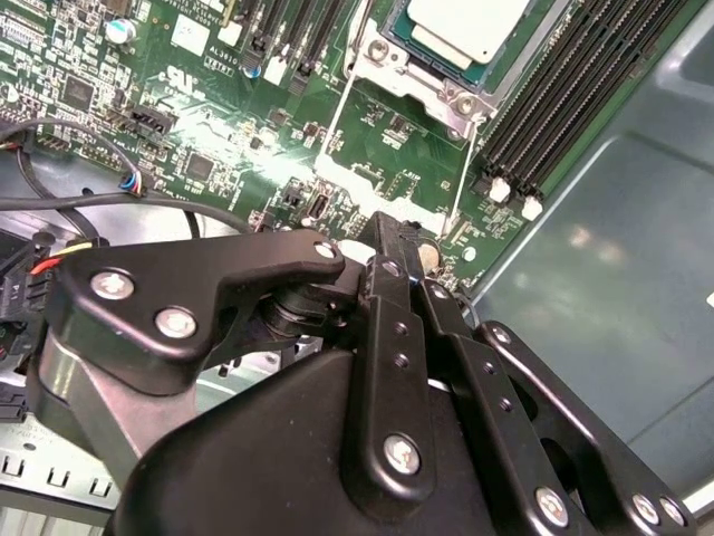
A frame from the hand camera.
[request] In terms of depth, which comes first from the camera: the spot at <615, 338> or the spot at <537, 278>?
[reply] the spot at <615, 338>
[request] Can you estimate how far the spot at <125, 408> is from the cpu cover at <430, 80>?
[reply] approximately 175 mm
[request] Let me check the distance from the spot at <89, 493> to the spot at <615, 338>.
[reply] approximately 243 mm
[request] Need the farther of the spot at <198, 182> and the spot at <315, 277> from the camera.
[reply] the spot at <198, 182>
